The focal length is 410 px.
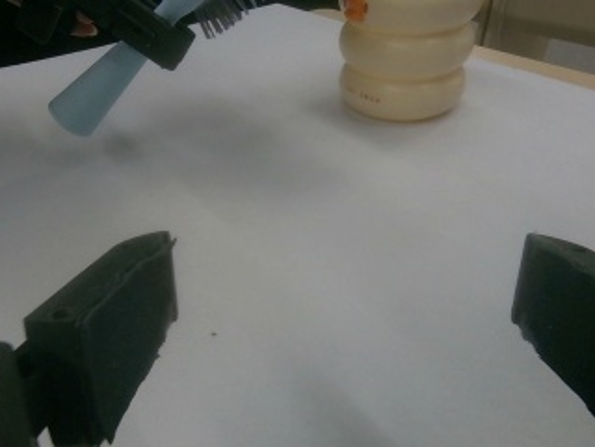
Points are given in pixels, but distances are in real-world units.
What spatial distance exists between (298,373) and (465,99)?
0.284m

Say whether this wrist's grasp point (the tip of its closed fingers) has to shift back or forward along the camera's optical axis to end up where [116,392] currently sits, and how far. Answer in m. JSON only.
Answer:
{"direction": "back", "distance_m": 0.045}

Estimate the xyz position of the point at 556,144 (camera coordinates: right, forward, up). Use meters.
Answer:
(0.188, 0.288, 0.057)

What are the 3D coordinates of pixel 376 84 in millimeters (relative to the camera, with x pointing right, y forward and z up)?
(60, 304, 105)

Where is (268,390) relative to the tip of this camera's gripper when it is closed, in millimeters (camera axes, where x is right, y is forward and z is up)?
(-23, 51, -61)

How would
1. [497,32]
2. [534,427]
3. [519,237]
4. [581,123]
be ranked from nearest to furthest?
[534,427] → [519,237] → [581,123] → [497,32]

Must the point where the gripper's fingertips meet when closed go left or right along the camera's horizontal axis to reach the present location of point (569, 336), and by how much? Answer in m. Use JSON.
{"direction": "right", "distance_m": 0.042}

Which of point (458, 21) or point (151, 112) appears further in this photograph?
point (151, 112)

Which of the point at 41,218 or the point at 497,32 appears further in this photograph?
the point at 497,32

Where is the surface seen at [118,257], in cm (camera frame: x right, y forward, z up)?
(-3.4, 7.8, -0.7)

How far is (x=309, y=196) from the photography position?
0.256 meters

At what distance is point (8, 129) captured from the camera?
34.3 centimetres

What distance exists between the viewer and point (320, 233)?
23.0cm

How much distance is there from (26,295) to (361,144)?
228 millimetres

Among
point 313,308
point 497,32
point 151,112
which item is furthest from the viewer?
point 497,32

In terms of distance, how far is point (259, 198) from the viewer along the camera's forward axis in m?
0.257

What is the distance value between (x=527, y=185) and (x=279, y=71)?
0.859 ft

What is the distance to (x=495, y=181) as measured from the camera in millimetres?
258

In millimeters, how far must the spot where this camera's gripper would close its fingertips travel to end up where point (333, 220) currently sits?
126

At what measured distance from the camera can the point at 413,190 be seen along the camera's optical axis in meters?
0.255

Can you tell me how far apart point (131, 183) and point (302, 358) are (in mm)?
177

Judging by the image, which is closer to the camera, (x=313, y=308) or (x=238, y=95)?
(x=313, y=308)

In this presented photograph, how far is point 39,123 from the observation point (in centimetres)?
34.8

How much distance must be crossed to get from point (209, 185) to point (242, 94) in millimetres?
141

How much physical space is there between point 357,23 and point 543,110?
171mm

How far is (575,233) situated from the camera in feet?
0.721

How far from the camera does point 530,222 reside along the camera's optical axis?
0.748 ft
